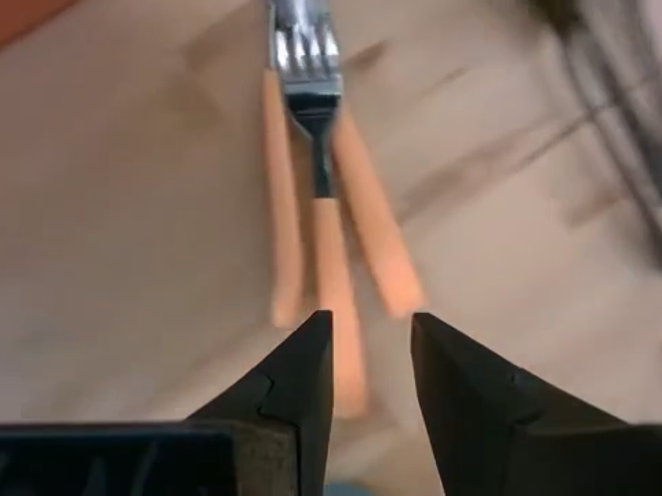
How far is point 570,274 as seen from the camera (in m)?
0.231

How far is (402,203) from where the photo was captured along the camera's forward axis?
0.214 m

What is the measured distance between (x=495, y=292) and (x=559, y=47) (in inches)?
4.79

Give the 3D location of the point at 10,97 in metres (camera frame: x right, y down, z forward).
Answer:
(-0.135, -0.064, 0.188)

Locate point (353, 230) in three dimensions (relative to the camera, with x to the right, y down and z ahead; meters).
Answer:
(0.011, -0.008, 0.212)

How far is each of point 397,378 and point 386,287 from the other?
5.2cm

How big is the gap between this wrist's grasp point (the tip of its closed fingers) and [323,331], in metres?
0.022

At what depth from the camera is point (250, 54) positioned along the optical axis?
195mm

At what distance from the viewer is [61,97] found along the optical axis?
7.47 inches

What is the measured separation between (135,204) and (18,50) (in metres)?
0.077

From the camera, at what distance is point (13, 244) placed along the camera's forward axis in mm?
198

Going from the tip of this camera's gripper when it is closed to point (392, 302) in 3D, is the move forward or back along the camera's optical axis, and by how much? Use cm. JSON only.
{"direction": "forward", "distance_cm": 10.6}

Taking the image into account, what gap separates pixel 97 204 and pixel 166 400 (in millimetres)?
99

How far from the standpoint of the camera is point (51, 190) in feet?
0.643

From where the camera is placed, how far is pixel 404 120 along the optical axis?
0.208 meters

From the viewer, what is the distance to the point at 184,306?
0.211 m

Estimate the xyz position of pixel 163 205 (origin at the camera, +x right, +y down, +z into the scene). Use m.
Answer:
(-0.076, -0.019, 0.202)

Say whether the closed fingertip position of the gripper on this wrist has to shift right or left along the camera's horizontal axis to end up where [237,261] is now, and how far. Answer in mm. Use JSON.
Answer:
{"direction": "left", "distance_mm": 54}

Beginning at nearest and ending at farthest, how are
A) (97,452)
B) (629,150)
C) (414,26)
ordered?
(97,452) → (414,26) → (629,150)

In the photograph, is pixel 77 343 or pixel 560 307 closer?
pixel 77 343

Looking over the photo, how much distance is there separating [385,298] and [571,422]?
0.159 metres

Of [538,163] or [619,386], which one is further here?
[619,386]

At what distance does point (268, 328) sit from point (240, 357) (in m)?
0.020

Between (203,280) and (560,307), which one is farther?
(560,307)

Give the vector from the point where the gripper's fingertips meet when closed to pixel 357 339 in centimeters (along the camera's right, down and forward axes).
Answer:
(0.2, 2.5, 10.9)

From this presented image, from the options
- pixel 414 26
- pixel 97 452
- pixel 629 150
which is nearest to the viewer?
pixel 97 452

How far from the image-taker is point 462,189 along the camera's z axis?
216mm
